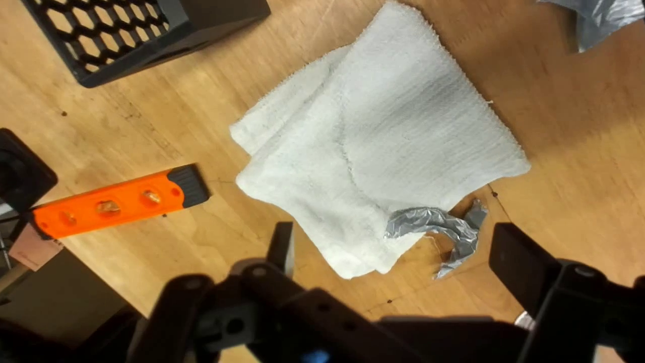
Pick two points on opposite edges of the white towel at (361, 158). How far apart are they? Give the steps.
Actual size ≈ 19.5 cm
Endpoints: (289, 213), (467, 78)
Size in the image = sqrt((467 - 289)^2 + (213 - 78)^2) = 223 px
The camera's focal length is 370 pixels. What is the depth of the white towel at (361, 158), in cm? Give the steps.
Depth = focal length * actual size / size in the image = 370 * 19.5 / 223 = 32.4 cm
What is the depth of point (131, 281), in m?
0.462
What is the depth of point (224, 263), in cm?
42.3
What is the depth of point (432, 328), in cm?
8.9
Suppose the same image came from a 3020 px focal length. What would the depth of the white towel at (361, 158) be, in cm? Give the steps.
Depth = focal length * actual size / size in the image = 3020 * 19.5 / 223 = 264.1 cm
